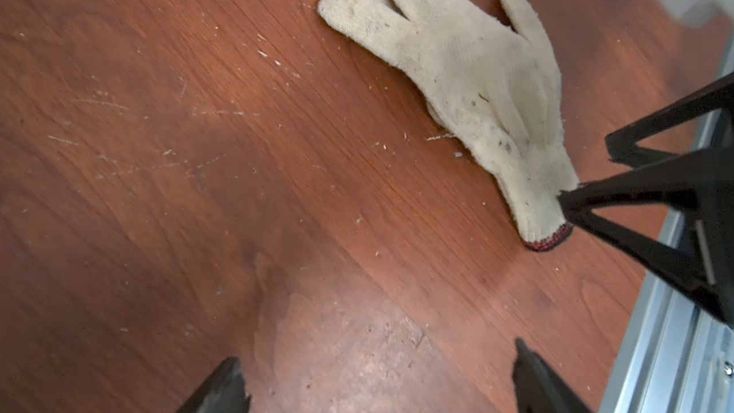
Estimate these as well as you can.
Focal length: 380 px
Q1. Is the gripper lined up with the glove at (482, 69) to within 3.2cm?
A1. No

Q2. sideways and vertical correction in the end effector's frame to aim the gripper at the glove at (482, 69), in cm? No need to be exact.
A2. 6 right, then 2 up

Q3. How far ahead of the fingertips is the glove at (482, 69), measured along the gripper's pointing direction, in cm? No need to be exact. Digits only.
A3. 17

